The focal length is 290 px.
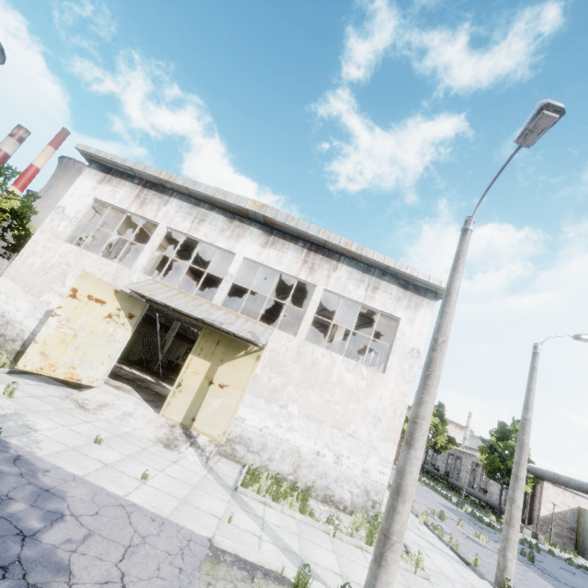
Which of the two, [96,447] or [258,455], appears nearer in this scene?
[96,447]

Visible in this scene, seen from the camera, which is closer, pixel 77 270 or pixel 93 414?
pixel 93 414

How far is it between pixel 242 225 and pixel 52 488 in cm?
1157

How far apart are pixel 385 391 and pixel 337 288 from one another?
4.93 m

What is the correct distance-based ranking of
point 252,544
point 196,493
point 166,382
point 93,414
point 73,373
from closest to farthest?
point 252,544, point 196,493, point 93,414, point 73,373, point 166,382

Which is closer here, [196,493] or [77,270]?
[196,493]

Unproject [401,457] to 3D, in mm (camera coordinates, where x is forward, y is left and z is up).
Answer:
(5938, -2162, -3293)

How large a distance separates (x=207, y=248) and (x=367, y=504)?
17.6 m

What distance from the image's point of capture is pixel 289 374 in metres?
12.4

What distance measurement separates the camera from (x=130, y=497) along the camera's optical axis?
6.13 m

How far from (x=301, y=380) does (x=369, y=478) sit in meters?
4.45

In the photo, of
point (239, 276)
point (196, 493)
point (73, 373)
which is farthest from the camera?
point (239, 276)

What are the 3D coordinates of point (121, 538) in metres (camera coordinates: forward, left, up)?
(4.87, 2.85, -4.06)

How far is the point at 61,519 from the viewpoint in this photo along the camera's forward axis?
15.5 ft

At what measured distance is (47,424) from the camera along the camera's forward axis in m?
7.85

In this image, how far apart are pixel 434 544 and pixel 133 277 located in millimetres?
16917

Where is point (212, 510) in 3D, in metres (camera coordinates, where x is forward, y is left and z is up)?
(7.05, 1.95, -5.19)

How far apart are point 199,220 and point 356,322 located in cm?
1418

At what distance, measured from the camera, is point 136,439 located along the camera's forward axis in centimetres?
941

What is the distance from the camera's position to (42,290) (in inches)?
514

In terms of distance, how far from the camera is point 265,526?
7355mm

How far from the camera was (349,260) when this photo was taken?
14.1 meters

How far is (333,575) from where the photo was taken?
21.2 ft
